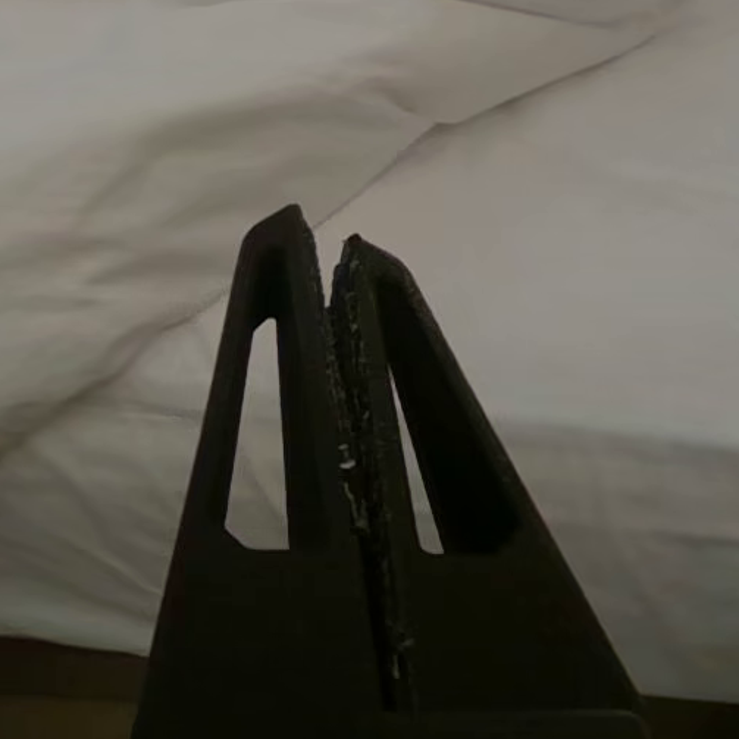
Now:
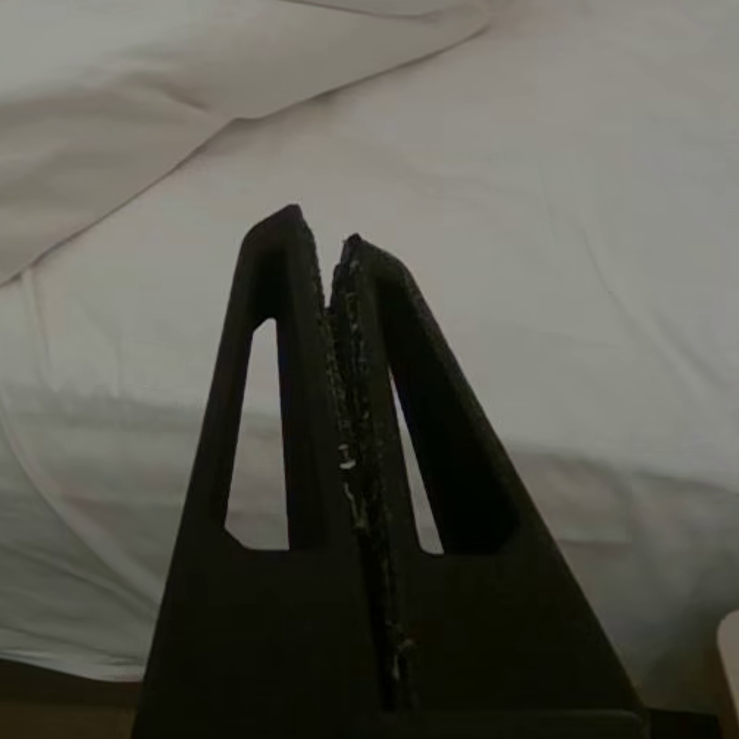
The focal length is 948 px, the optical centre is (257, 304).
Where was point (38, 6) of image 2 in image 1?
[260, 10]
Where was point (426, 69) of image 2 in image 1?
[605, 74]
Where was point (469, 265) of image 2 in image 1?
[690, 270]
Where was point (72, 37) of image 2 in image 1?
[303, 41]
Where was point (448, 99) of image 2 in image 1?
[633, 104]
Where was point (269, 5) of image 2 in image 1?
[480, 9]
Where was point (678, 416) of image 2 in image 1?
out of view
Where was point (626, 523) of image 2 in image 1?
out of view
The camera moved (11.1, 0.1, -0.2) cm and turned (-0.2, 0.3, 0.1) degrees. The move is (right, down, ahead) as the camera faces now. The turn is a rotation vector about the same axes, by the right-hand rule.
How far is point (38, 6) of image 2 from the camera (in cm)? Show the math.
Same point in image 1: (260, 10)
Lens distortion: small
Corrected for the turn = (260, 10) rotated by (0.2, -0.3, -0.1) degrees = (255, 6)
Disparity in x = 255 - 38 = 217 px
Pixels from centre = 255 - 257 = -2 px
Depth = (focal length × move right - pixels from centre × move ahead) / disparity = (948 × 11.1 - (-2) × (-0.2)) / 217 = (10522.8 - 0.4) / 217 = 10522.4 / 217 = 48.5 cm
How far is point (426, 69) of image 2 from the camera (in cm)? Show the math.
Same point in image 1: (605, 74)
Lens distortion: small
Corrected for the turn = (605, 74) rotated by (0.2, -0.3, -0.1) degrees = (599, 70)
Disparity in x = 599 - 426 = 173 px
Pixels from centre = 599 - 257 = 342 px
Depth = (focal length × move right - pixels from centre × move ahead) / disparity = (948 × 11.1 - 342 × (-0.2)) / 173 = (10522.8 - (-68.4)) / 173 = 10591.2 / 173 = 61.2 cm
